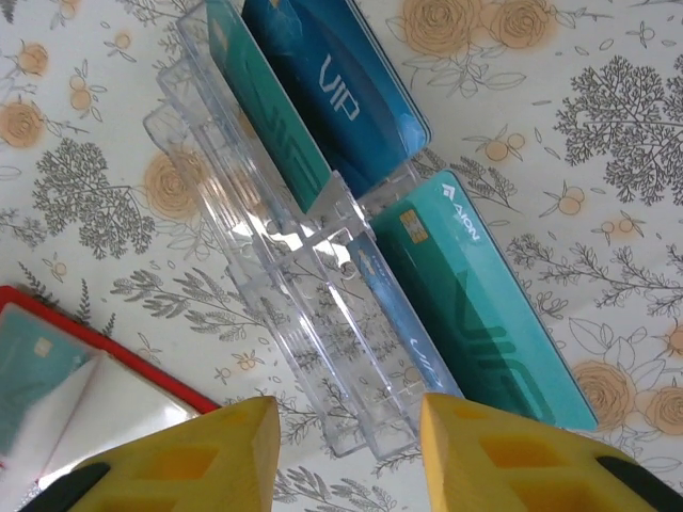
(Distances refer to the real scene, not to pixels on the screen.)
Query: How much is the distance from the point at 570,265 to the point at 288,81? Round it.
Result: It's about 0.17 m.
Query: Camera distance of the point at 380,170? Round it.
Result: Looks like 0.13 m.
Query: i need the depth for the point at 653,256
Round it.
Result: Estimated at 0.22 m.
Query: The point at 288,81: more than 0.3 m from the lens or not? Reply YES or NO.
Result: NO
Query: What distance separates the point at 570,265 from the camera? Round it.
Result: It's roughly 0.22 m from the lens.
Query: Camera distance of the point at 510,207? Round it.
Result: Approximately 0.22 m.
Query: Please tell me the depth of the point at 451,334 as seen from the camera. Round it.
Result: Somewhere near 0.15 m.
Query: What's the straight distance from the point at 510,207 over to the point at 380,170? Round it.
Result: The distance is about 0.12 m.
